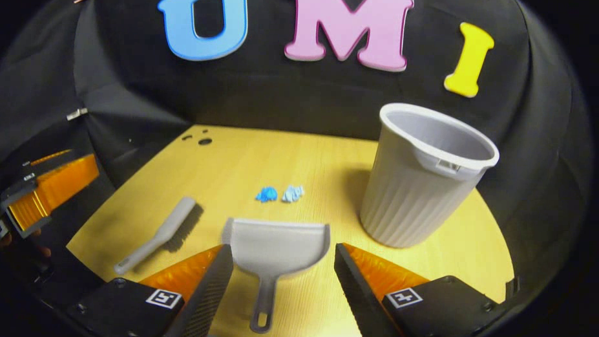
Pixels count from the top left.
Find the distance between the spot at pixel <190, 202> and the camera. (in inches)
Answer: 14.2 inches
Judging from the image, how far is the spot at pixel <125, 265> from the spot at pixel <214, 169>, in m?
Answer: 0.392 meters
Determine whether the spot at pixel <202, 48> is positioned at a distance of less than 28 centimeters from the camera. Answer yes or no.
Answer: No
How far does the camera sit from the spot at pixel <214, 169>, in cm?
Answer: 55.0 centimeters
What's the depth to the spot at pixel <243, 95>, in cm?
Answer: 64.6 centimeters
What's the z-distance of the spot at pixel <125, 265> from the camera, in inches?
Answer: 7.9 inches
